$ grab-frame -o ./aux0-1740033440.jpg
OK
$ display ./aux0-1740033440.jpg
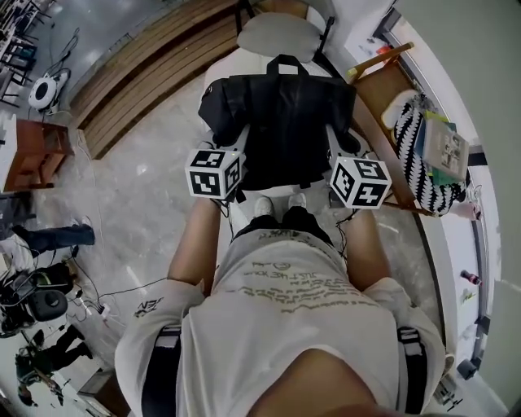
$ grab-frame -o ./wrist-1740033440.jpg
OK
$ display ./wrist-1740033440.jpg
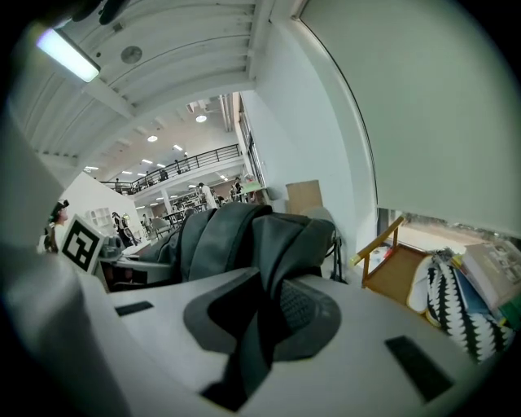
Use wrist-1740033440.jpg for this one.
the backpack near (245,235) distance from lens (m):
0.13
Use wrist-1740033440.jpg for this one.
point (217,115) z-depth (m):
5.08
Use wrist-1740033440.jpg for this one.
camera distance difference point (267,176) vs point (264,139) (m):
0.56
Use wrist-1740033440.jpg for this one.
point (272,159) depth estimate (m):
1.84
